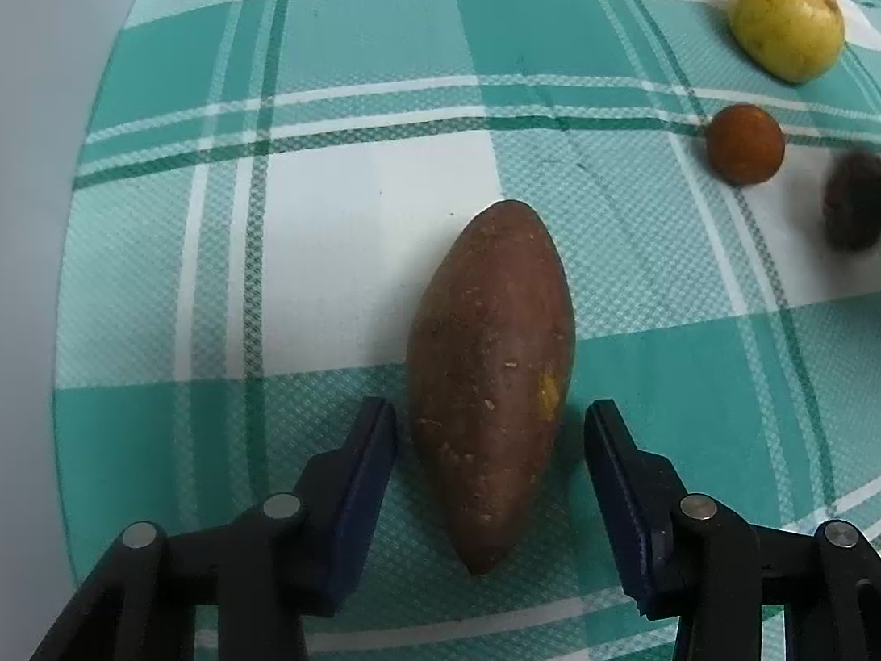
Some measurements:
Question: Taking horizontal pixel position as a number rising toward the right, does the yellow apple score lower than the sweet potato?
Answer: No.

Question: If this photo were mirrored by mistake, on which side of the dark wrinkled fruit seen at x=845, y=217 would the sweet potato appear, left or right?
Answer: Right.

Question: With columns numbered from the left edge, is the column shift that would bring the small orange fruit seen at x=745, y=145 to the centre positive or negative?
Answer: Negative.

